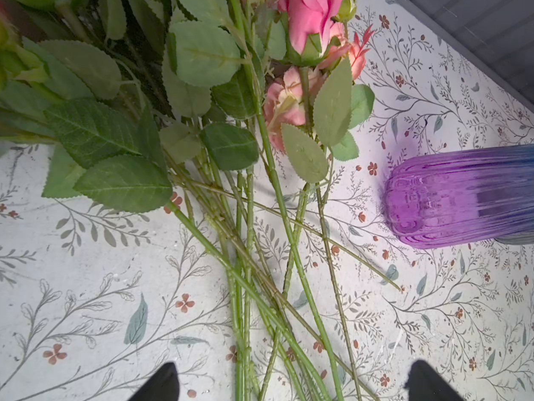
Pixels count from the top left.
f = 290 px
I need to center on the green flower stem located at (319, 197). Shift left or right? right
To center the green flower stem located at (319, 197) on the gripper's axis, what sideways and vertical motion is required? right by 0.03 m, down by 0.02 m
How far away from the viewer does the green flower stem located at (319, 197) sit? 0.27 m
